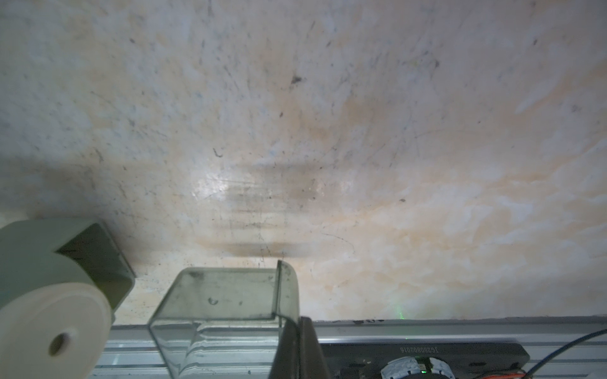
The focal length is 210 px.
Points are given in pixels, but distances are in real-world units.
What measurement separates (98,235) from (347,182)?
14.9 cm

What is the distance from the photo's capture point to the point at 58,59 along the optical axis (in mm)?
89

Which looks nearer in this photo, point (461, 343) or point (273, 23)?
point (273, 23)

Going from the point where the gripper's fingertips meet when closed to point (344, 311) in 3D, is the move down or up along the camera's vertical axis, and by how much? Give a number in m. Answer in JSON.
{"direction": "down", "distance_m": 0.034}

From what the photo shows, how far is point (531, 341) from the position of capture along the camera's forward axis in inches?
7.16

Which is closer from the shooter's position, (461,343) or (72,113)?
(72,113)

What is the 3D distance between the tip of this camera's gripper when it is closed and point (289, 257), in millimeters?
49

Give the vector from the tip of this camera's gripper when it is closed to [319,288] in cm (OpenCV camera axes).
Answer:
(1.4, 1.2, 6.1)

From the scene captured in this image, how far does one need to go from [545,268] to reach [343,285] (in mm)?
138

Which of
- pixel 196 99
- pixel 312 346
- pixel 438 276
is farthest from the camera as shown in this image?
pixel 438 276

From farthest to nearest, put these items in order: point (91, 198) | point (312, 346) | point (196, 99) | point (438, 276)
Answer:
1. point (438, 276)
2. point (91, 198)
3. point (196, 99)
4. point (312, 346)

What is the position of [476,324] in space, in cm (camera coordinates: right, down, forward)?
(14.8, 9.9, 17.7)

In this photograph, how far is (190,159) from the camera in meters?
0.109

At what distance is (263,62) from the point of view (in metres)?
0.089

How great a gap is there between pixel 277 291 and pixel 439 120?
105 millimetres

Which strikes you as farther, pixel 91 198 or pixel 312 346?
pixel 91 198

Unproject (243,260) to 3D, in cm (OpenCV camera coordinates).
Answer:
(-3.8, 4.0, 14.3)

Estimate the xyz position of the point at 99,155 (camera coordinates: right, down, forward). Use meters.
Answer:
(-0.102, -0.020, 0.108)

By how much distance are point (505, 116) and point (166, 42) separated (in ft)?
0.501

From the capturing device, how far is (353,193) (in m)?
0.119

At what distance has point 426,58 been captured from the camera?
8.9 centimetres

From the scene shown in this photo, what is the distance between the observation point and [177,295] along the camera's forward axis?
0.090 meters

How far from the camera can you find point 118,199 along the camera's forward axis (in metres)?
0.120

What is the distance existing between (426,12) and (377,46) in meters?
0.020

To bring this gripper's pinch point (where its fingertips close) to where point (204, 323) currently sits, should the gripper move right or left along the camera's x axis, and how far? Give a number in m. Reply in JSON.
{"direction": "left", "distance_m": 0.038}

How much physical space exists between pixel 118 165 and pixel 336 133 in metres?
0.113

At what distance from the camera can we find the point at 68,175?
11.3cm
